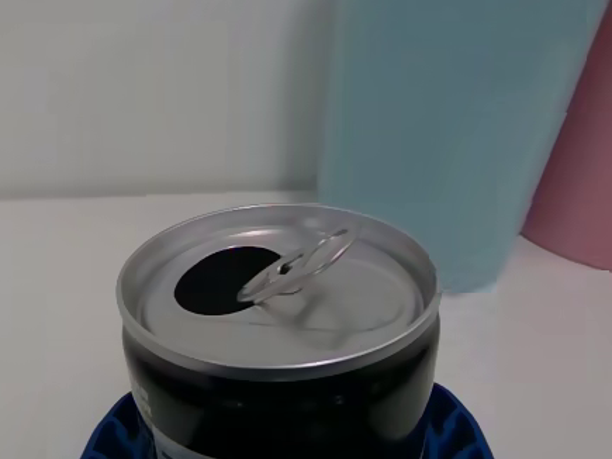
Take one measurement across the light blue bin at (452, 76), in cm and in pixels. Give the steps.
True size ≈ 13.8 cm
Edges: (332, 87), (563, 116)
Size in the image = √((563 - 332)² + (116 - 87)²) = 233 px
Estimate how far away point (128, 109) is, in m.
0.41
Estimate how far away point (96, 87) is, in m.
0.40
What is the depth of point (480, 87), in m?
0.29
